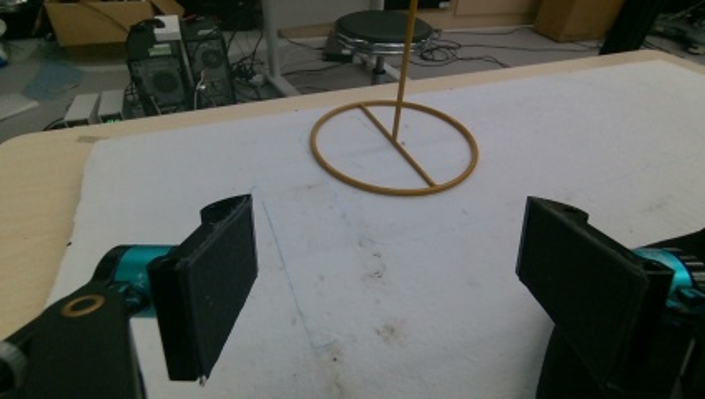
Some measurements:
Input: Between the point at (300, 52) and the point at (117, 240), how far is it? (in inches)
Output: 84.5 in
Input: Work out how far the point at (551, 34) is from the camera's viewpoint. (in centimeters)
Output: 261.0 cm
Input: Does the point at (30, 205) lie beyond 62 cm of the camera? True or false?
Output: false
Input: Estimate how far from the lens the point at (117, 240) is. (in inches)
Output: 9.7 in
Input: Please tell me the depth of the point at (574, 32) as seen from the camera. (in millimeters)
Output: 2554 mm
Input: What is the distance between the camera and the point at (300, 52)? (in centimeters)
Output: 217.9 cm
